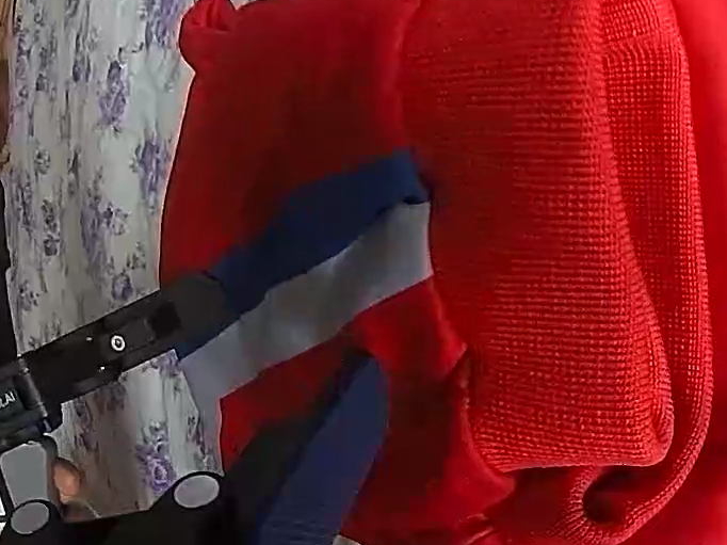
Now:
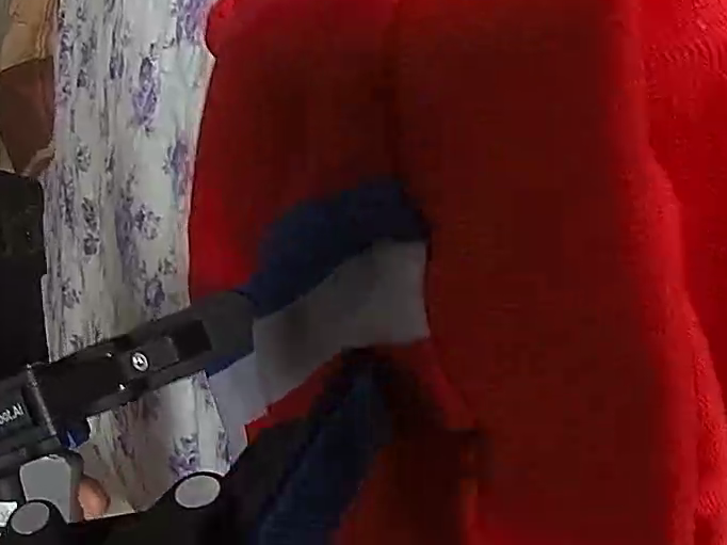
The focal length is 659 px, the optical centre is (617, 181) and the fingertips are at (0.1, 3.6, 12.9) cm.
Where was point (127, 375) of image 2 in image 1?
[106, 357]
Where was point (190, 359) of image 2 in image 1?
[164, 338]
